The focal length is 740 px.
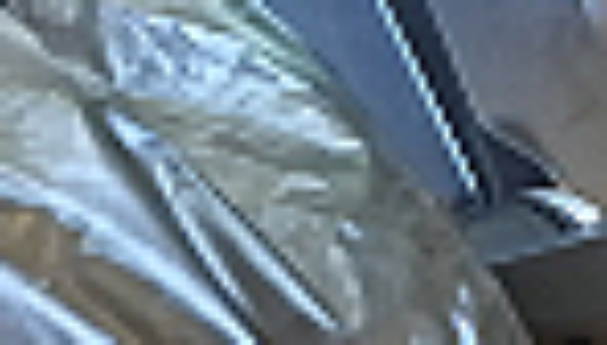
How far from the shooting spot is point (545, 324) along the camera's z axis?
20.6 centimetres

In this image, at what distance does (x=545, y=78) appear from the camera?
54.7cm

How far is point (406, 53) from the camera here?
0.55m

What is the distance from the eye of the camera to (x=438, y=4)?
53.0 cm

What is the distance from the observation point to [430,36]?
0.54 metres

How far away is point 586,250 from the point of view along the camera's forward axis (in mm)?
192

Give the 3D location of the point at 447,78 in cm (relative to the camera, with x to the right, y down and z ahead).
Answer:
(10.2, -6.6, 53.4)

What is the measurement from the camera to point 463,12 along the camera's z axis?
539 millimetres

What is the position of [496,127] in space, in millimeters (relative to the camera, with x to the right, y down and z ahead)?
(135, -31, 523)

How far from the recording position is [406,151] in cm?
50.4

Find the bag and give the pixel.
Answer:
(102, 299)
